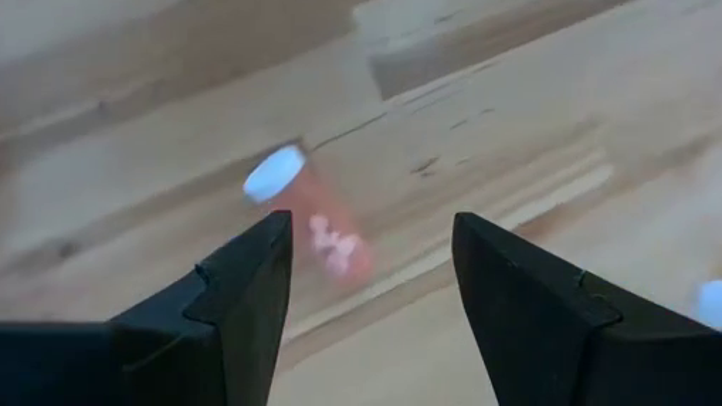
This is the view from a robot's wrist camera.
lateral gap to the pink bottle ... 3.6 cm left
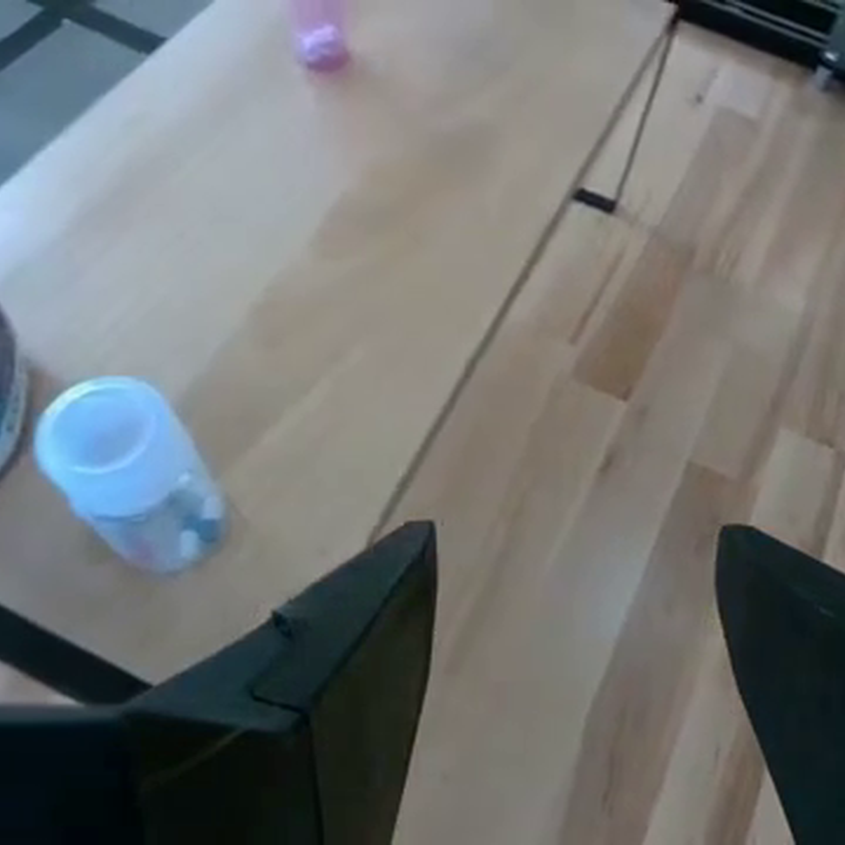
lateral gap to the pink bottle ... 10.1 cm left
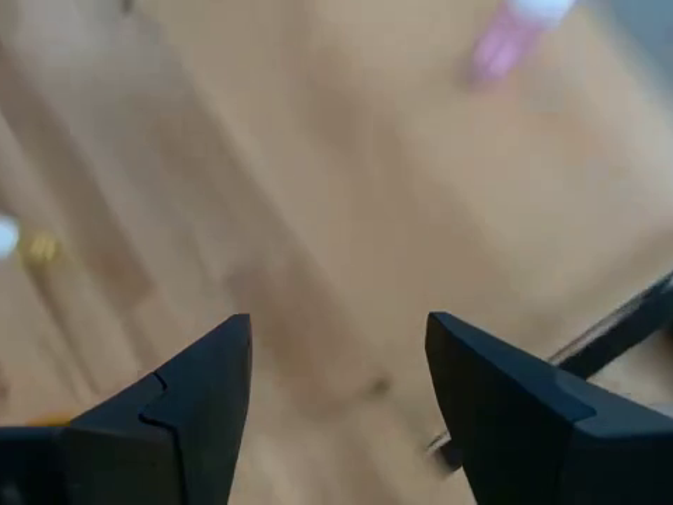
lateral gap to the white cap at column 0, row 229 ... 22.4 cm left
